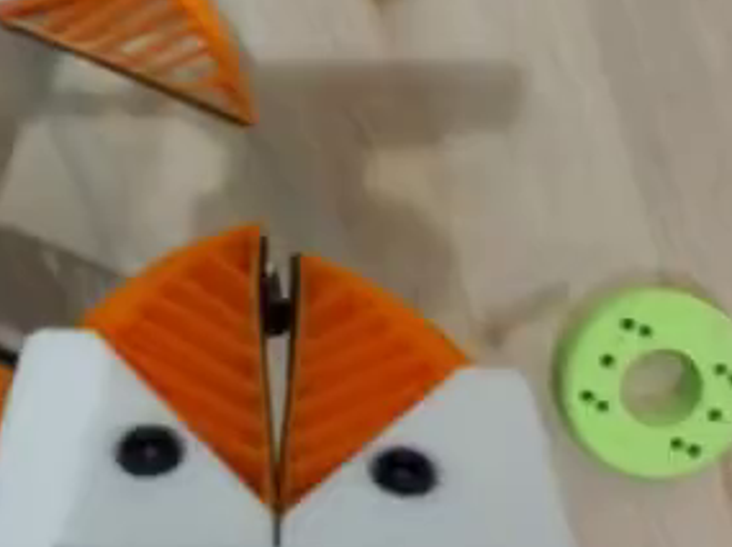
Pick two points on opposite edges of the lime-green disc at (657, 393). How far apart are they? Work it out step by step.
Actual size ≈ 8.9 cm
Edge pixels: (657, 288), (657, 476)
Size in pixels = 476 - 288 = 188 px
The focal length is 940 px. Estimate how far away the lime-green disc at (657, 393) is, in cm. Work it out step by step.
Distance from the camera = focal length * actual size / size in pixels = 940 * 8.9 / 188 = 44.5 cm
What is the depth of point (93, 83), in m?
0.426
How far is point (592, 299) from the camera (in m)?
0.444
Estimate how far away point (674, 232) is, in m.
0.440
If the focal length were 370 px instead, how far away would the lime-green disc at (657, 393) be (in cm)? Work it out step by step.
Distance from the camera = focal length * actual size / size in pixels = 370 * 8.9 / 188 = 17.5 cm
